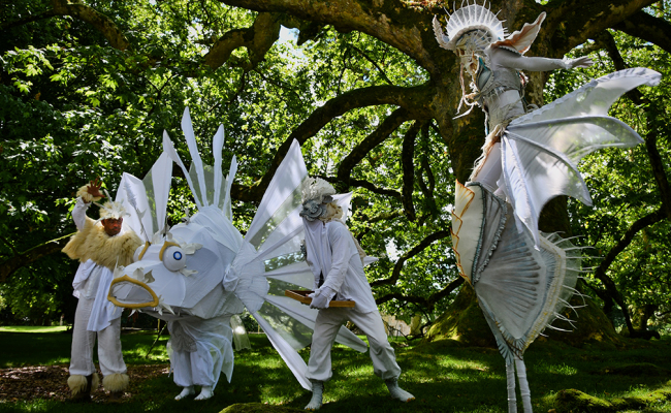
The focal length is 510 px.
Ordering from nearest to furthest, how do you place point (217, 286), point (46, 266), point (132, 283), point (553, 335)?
point (132, 283), point (217, 286), point (553, 335), point (46, 266)

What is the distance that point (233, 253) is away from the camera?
17.9ft

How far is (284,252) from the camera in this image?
18.6 feet

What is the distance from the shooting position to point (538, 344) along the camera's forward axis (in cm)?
690

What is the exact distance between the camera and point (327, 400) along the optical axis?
16.0 ft

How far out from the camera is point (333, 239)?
15.3 feet

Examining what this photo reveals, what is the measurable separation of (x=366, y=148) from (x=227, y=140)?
9.95 meters

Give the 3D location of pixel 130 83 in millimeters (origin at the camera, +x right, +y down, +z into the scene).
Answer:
(-3686, -2219, 9148)

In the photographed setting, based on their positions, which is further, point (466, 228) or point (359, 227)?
point (359, 227)

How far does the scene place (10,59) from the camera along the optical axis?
8.60 metres

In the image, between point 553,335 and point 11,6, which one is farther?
point 11,6

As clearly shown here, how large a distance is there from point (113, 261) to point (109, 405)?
1.45m

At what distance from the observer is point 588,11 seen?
26.2 ft

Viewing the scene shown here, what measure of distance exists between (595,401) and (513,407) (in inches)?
31.3

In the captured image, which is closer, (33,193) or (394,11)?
(394,11)

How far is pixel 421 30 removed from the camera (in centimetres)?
807

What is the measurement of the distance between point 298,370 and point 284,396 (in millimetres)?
337

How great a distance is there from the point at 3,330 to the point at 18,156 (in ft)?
63.5

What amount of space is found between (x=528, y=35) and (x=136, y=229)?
4601 mm

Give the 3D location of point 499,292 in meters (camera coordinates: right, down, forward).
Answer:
(1.06, 0.56, 3.28)

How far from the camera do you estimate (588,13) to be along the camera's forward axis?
7.99 meters

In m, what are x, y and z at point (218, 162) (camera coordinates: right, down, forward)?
(-1.38, -0.52, 6.01)

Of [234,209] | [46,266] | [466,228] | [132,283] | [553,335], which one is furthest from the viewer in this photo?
[234,209]
